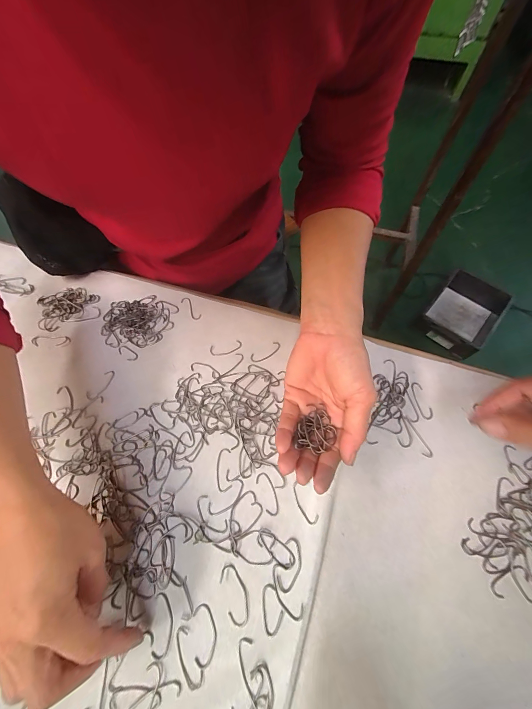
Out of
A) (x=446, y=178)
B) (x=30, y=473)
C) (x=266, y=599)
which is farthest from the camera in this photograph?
(x=446, y=178)

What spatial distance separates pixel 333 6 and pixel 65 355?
0.372m

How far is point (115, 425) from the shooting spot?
0.945ft

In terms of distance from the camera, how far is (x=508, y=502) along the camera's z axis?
25.2 cm

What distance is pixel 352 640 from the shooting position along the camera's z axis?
21.5 cm

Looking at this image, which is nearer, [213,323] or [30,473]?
[30,473]

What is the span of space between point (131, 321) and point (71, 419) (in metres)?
0.124

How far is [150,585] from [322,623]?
0.142 m

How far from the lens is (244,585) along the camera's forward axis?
230mm

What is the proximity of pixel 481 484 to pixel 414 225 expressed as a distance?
1020mm

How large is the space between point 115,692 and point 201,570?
91 millimetres

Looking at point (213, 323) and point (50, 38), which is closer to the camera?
point (50, 38)

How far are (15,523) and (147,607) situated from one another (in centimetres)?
12.4

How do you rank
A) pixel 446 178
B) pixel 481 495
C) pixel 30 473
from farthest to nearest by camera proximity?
pixel 446 178, pixel 481 495, pixel 30 473

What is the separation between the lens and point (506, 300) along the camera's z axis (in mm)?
1135

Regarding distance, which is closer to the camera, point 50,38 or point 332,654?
point 50,38

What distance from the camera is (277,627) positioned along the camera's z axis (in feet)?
0.713

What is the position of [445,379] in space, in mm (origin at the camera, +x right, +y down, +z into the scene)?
(195, 28, 305)

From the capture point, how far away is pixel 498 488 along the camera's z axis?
257mm

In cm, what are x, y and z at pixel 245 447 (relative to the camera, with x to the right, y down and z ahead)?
(-2.0, 9.1, 27.5)

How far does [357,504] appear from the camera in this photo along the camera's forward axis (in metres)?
0.252

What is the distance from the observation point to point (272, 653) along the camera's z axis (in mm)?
211

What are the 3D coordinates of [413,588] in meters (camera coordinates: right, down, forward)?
(0.120, 0.190, 0.228)
